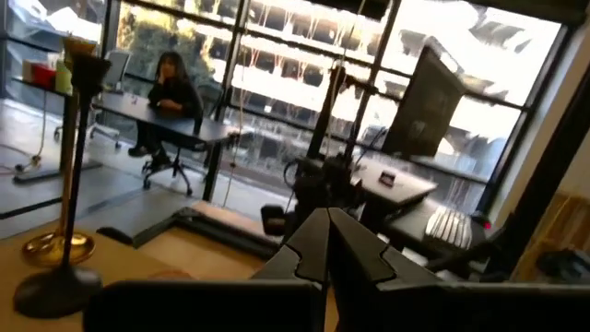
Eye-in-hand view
How far from the camera would you say the point at [304, 204] is?
Estimated at 55cm.
If I'm looking through this camera, how far away is the point at [64, 117]?
Maybe 249cm.
am i right that the point at [299, 204] is further from camera than the point at [563, 40]
True or false?
False.
what depth is the point at [264, 45] at
Depth: 343cm.
distance from camera to the point at [13, 93]?
Roughly 382cm from the viewpoint.
How far does the camera sit from the point at [313, 45]?
Around 335cm.
